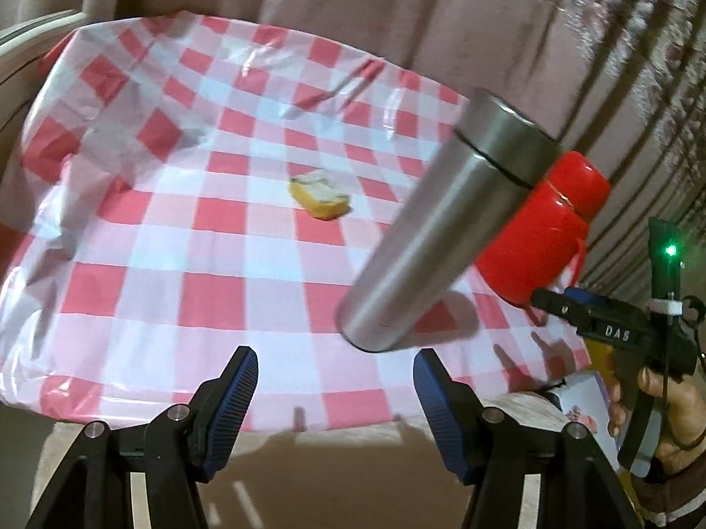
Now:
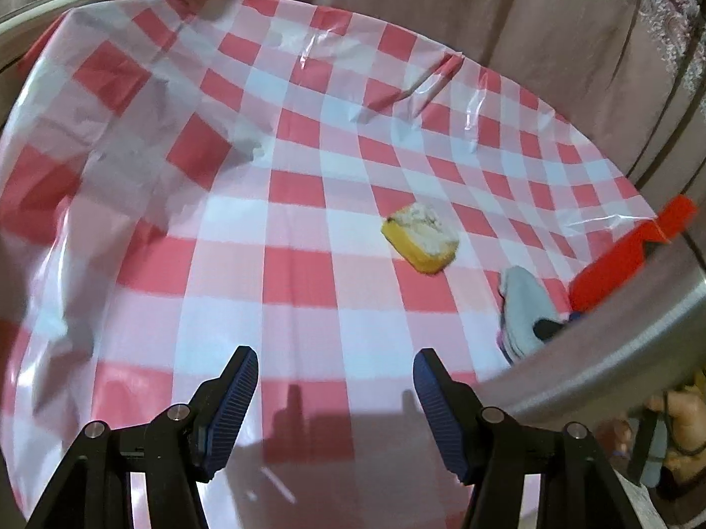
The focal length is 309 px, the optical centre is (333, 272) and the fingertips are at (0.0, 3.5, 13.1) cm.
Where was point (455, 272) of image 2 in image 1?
[348, 221]
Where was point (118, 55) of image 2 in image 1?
[108, 64]
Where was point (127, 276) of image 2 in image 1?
[103, 211]
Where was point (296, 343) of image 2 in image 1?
[212, 253]
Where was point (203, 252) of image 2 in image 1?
[157, 200]
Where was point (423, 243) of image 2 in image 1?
[316, 195]
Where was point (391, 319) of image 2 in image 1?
[285, 244]
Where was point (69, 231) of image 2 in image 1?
[69, 175]
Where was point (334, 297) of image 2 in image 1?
[244, 228]
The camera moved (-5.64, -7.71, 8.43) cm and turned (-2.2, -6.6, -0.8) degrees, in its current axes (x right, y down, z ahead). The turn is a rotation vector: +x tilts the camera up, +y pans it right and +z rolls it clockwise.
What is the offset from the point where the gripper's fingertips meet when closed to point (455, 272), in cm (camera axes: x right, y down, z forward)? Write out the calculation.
In image 1: (348, 221)
Lens distortion: too large to triangulate
Estimated depth ≈ 28.6 cm
Right of the camera ≈ 11.9 cm
Down from the camera ≈ 0.0 cm
Offset = (right, down, depth) - fingertips = (11.9, 0.0, 28.6) - (0.0, 3.5, 13.1) = (11.9, -3.5, 15.5) cm
Would closing now pinch that exact spot? no
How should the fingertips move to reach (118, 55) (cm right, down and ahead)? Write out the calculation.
In image 1: (108, 64)
Lens distortion: too large to triangulate
Estimated depth ≈ 14.9 cm
Right of the camera ≈ -16.6 cm
Down from the camera ≈ -16.8 cm
Offset = (right, down, depth) - fingertips = (-16.6, -16.8, 14.9) - (0.0, 3.5, 13.1) = (-16.6, -20.3, 1.8) cm
Would closing now pinch that exact spot? no
